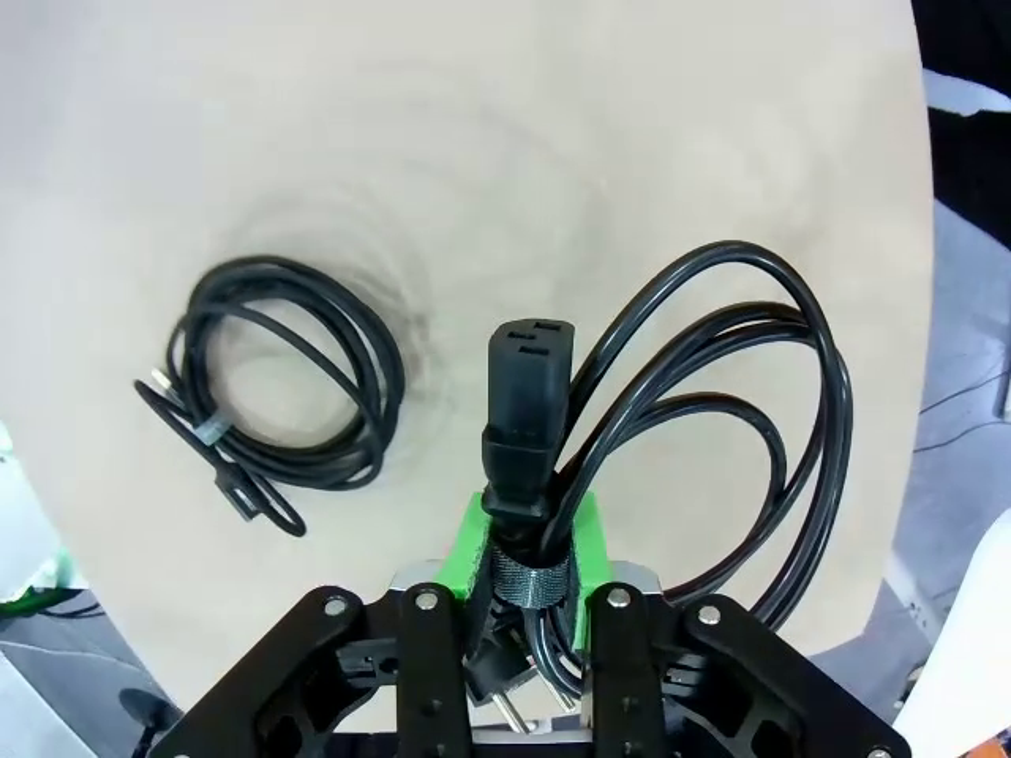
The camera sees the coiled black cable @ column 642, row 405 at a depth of 13.8 cm.
